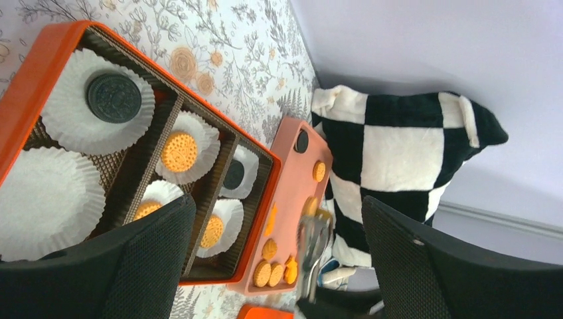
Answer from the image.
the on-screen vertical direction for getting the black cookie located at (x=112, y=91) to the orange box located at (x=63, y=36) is up
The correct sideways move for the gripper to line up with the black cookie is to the left.
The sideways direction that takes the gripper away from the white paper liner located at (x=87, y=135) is right.
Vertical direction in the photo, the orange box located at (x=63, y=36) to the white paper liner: down.
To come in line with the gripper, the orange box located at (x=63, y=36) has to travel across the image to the right.
